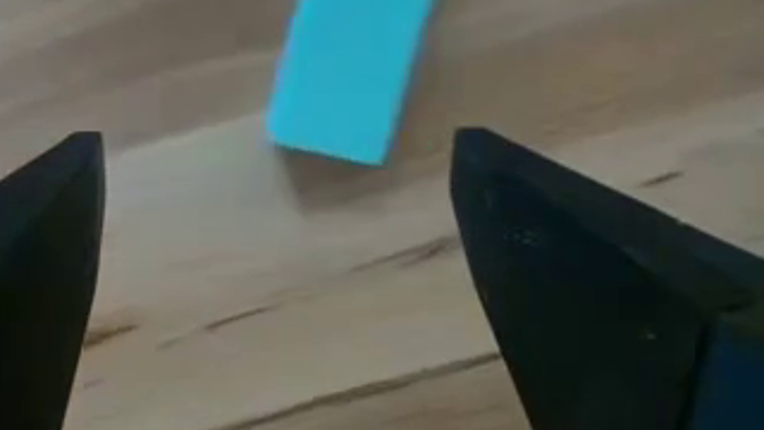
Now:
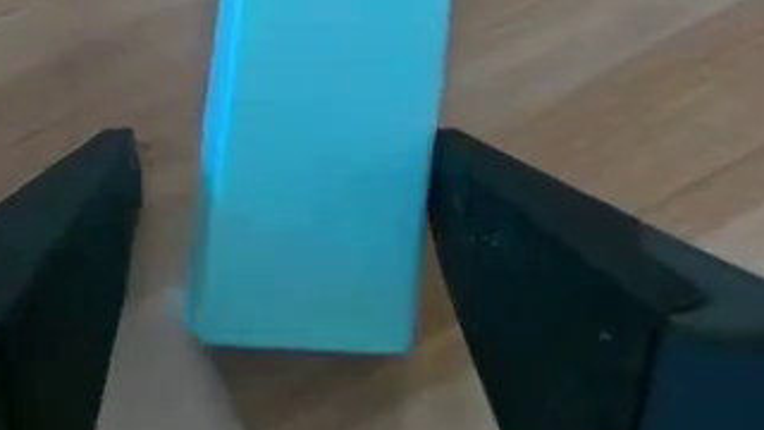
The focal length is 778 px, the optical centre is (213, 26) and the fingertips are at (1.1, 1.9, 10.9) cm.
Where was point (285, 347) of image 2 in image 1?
[313, 148]
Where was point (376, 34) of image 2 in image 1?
out of view
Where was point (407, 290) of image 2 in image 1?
[386, 132]
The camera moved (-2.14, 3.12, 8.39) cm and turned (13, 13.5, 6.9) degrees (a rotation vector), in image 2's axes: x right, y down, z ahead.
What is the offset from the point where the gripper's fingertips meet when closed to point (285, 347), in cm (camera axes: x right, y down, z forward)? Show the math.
Match in image 1: (313, 148)
Lens distortion: small
With the camera's turn undone = (313, 148) rotated by (-13, -13.5, -6.9) degrees = (155, 336)
Shift in x = 155 - 285 = -130 px
Pixels from centre = 155 - 213 = -58 px
Depth = (focal length * move right - pixels from centre * move ahead) / shift = (778 * (-2.14) - (-58) * 8.39) / (-130) = (-1664.92 - (-486.62)) / (-130) = -1178.3 / (-130) = 9.1 cm
Right of the camera = (x - centre x) * depth / focal length = (285 - 213) * 9.1 / 778 = 0.8 cm
Down from the camera = (y - centre y) * depth / focal length = (347 - 26) * 9.1 / 778 = 3.8 cm
Offset = (right, down, depth) - fingertips = (0.8, 3.8, 9.1) - (1.1, 1.9, 10.9) = (-0.3, 1.9, -1.8) cm
Between the fingers? maybe
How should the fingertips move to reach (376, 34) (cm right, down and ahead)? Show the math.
Match in image 1: out of view, so can't triangulate
Depth by eye ≈ 9.9 cm
Right of the camera = (x - centre x) * depth / focal length = (376 - 213) * 9.9 / 778 = 2.1 cm
Down from the camera = (y - centre y) * depth / focal length = (34 - 26) * 9.9 / 778 = 0.1 cm
Offset = (right, down, depth) - fingertips = (2.1, 0.1, 9.9) - (1.1, 1.9, 10.9) = (1.0, -1.8, -1.0) cm
Between the fingers? no
